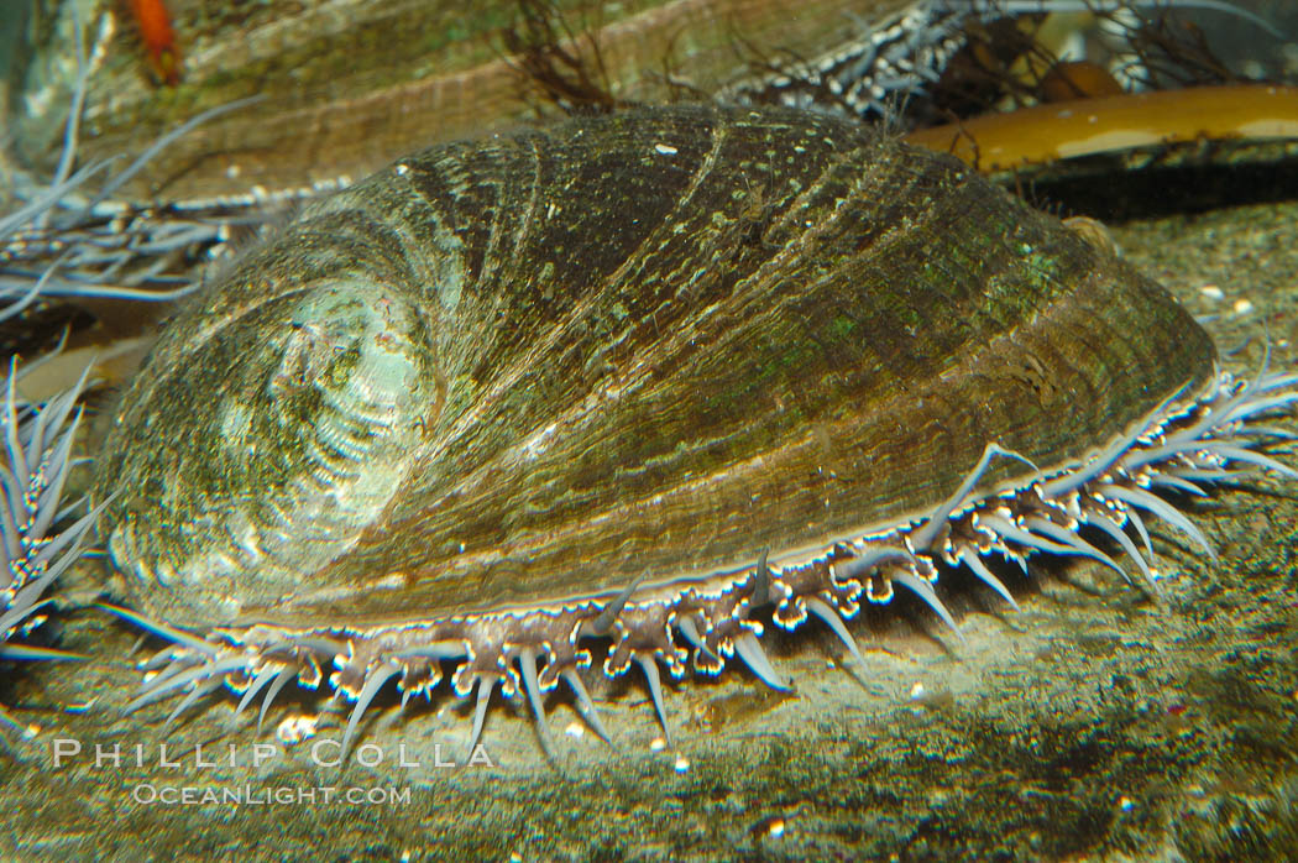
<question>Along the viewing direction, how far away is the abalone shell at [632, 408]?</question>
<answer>13.2 cm.</answer>
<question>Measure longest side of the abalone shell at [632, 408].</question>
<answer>15.5 cm.</answer>
